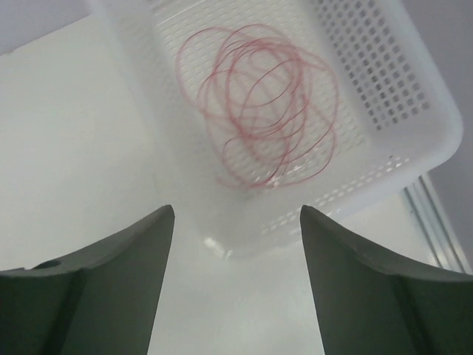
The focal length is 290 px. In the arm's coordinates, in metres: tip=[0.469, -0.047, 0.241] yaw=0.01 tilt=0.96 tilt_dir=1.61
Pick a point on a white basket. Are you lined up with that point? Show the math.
White basket: at (398, 148)
Where the gripper would land if it went straight down: (248, 203)
Gap right in the picture ≈ 0.170 m
Gap up in the picture ≈ 0.060 m
Picture right, in the arm's axes = (cos(yaw), sin(yaw)) = (cos(0.01), sin(0.01)) = (1.000, 0.010)
Picture up, in the arm's axes = (-sin(yaw), cos(yaw)) = (-0.010, 1.000)
Move = gap right * picture right + gap up * picture up = 0.170 * (1.000, 0.010) + 0.060 * (-0.010, 1.000) = (0.169, 0.062) m
Target = tip + move = (0.469, -0.047) + (0.169, 0.062) = (0.638, 0.015) m
Distance to move = sqrt(0.169^2 + 0.062^2) = 0.180 m
Lined up (within 0.02 m)? 0.180 >= 0.02, so no
